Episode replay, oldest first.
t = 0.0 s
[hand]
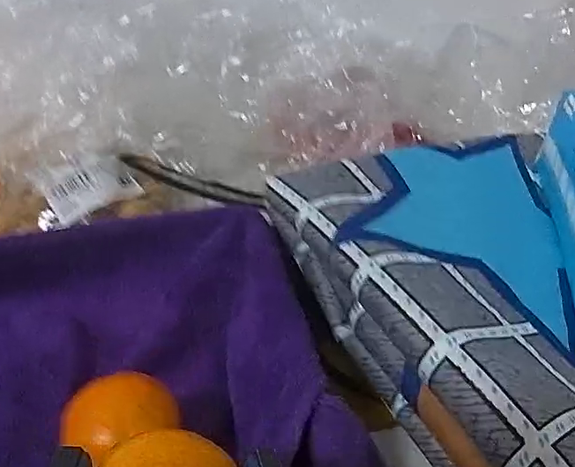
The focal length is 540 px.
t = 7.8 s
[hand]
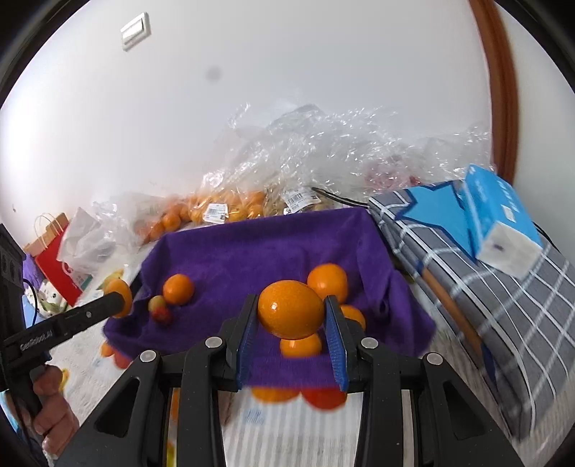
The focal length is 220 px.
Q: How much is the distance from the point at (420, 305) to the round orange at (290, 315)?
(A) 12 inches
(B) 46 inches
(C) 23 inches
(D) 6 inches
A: D
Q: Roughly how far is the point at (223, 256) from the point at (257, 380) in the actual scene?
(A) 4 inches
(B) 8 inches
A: B
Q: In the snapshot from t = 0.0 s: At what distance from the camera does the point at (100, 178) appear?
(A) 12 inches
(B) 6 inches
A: A
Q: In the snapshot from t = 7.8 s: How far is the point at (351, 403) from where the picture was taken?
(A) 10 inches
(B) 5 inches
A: B
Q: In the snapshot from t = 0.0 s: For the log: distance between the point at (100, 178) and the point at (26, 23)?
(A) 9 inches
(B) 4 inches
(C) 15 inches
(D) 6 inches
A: D
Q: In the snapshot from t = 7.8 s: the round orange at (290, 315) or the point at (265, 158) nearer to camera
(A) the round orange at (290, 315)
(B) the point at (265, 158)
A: A
